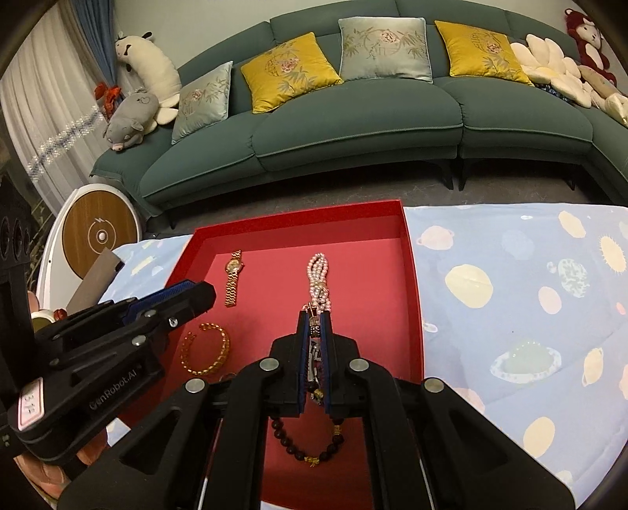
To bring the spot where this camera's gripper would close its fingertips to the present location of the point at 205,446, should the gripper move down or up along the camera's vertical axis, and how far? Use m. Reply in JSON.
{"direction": "down", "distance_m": 0.018}

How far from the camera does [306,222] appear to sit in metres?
0.24

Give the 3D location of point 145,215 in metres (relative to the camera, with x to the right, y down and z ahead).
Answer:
(-0.948, -0.217, 1.104)

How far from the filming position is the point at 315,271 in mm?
232

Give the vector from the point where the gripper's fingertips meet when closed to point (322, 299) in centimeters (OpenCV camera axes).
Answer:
(0.6, 0.2, 7.8)

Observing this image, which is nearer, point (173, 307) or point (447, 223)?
point (173, 307)

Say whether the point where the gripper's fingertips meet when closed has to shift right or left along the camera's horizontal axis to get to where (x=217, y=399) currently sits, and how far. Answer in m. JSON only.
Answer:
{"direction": "left", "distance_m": 0.032}

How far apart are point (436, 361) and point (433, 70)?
3.843 ft

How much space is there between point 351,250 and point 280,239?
79 mm

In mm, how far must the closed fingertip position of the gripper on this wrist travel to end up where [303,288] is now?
104

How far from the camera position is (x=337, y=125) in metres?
0.66

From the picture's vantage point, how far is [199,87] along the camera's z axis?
96.0 cm

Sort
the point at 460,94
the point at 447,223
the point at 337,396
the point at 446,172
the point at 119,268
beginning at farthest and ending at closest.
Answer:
the point at 446,172
the point at 460,94
the point at 119,268
the point at 447,223
the point at 337,396

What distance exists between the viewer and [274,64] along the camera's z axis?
851 millimetres

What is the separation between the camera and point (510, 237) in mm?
193

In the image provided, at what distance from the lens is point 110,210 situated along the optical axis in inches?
33.00

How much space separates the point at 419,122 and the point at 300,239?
59.6 cm

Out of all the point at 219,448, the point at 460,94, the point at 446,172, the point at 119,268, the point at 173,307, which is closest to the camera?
the point at 219,448

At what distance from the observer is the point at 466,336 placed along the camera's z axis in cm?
15.5

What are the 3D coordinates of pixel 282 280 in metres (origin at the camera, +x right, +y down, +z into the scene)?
(-0.033, 0.027, 0.246)

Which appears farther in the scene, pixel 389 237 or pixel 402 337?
pixel 389 237

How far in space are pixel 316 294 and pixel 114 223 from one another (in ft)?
3.90

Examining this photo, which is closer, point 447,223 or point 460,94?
point 447,223

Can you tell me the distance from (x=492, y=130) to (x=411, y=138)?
0.925 ft

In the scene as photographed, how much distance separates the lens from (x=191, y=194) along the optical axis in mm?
949

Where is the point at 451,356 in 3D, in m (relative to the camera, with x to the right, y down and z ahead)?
(0.103, 0.077, 0.149)

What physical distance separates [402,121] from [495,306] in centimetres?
63.2
